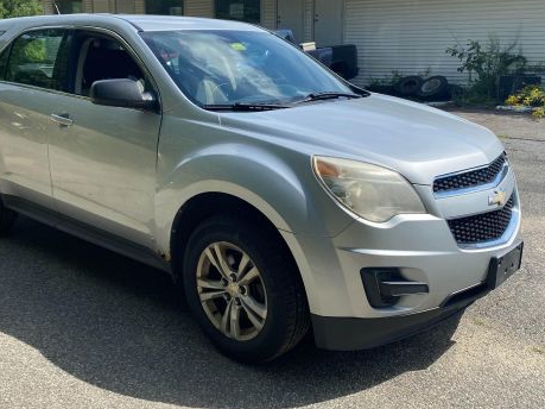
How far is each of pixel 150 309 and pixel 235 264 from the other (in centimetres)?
101

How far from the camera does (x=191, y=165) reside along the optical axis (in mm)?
3360

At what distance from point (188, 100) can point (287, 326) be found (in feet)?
4.52

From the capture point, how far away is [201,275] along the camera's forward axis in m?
3.45

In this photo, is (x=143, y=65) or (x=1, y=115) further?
(x=1, y=115)

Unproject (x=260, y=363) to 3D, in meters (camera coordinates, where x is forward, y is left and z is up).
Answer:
(3.28, 0.06, -0.80)

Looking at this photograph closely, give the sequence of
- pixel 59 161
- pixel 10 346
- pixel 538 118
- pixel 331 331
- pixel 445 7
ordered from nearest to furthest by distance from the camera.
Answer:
pixel 331 331, pixel 10 346, pixel 59 161, pixel 538 118, pixel 445 7

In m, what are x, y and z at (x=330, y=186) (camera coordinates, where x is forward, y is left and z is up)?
(2.91, -0.27, 0.08)

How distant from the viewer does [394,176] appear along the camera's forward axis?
2.92m

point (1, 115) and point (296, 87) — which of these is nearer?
point (296, 87)

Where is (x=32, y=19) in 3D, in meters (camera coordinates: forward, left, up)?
(4.92, 1.88, 1.44)

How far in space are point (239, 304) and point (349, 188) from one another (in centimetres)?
88

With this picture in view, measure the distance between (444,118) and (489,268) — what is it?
3.82 feet

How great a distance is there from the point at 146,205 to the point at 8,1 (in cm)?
8357

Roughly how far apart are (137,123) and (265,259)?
49.5 inches

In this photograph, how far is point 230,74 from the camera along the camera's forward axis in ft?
12.9

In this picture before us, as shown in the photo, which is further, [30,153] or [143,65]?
[30,153]

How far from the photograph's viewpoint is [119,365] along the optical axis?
3354 millimetres

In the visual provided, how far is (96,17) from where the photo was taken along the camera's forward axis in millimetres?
4308

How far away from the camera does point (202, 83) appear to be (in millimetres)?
3725

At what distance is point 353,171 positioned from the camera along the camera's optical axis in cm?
291

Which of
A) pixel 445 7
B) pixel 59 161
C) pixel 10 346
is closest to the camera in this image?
pixel 10 346

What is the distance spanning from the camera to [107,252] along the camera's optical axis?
16.6 feet
